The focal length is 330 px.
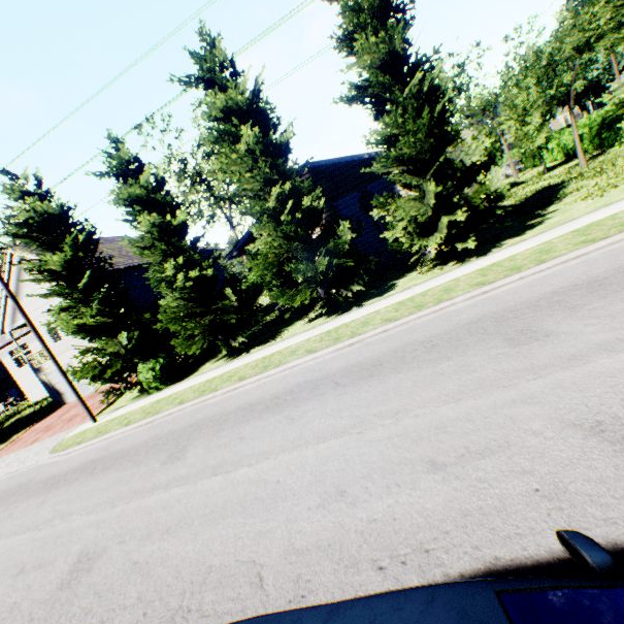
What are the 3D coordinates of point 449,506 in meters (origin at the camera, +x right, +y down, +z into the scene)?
(1.45, 2.05, 3.49)

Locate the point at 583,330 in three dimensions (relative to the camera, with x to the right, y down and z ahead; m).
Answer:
(4.29, 0.29, 5.18)

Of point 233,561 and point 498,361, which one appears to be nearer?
point 233,561

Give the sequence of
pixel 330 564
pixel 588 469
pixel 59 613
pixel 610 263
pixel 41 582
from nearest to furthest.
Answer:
pixel 588 469
pixel 330 564
pixel 59 613
pixel 41 582
pixel 610 263

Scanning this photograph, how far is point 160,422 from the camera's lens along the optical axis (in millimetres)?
11372

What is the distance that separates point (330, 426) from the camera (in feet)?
19.8

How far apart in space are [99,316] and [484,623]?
18587 millimetres

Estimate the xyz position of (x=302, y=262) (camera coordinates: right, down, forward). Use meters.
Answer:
(-0.35, -1.94, 12.82)

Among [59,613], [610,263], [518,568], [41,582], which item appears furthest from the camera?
[610,263]

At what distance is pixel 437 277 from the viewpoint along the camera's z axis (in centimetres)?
1167

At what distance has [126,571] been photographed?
194 inches

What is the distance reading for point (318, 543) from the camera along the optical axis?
383cm

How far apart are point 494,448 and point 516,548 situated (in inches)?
47.5

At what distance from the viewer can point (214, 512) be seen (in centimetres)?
529

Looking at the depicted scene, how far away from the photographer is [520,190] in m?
23.3

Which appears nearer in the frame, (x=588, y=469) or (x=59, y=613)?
(x=588, y=469)

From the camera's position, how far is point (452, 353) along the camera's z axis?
6.44m

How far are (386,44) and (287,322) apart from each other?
39.3ft

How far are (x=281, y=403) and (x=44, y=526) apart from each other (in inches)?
241

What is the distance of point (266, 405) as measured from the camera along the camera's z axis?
8.34m

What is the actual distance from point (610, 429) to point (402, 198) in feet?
32.6

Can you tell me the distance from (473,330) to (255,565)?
5.68m

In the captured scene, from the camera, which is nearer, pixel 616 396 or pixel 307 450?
pixel 616 396
